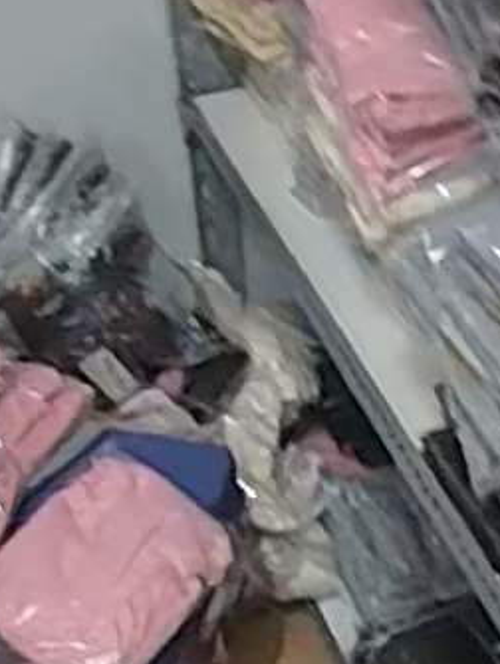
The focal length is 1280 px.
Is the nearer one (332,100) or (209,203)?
(332,100)

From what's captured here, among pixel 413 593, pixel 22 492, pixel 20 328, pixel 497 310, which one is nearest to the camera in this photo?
pixel 497 310

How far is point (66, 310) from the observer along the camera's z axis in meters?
1.56

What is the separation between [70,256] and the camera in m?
1.54

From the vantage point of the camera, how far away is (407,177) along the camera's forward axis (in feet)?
3.69

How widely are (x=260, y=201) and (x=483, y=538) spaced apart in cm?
81.3

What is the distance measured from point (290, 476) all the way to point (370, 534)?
142 mm

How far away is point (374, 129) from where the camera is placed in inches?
43.20

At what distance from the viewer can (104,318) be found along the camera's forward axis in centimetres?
158.5

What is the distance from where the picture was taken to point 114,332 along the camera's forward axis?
1.60 m

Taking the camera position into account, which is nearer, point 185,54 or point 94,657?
point 94,657

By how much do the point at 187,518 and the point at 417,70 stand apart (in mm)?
546

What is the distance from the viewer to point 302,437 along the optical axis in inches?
75.31

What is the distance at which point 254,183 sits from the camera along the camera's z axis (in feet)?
5.91

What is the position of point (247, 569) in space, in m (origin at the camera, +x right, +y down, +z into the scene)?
(-0.004, 0.330, 1.755)

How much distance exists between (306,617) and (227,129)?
69.9cm

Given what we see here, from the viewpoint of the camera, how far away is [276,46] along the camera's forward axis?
1534 mm

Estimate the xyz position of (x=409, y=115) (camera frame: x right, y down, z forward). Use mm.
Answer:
(133, -180, 1084)

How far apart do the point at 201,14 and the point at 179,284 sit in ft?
1.11

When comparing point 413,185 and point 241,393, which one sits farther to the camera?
point 241,393

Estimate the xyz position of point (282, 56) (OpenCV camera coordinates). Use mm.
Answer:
(38, -326, 1535)

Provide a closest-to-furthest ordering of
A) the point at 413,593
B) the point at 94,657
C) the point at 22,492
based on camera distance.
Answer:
1. the point at 94,657
2. the point at 22,492
3. the point at 413,593

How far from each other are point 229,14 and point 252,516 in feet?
2.08
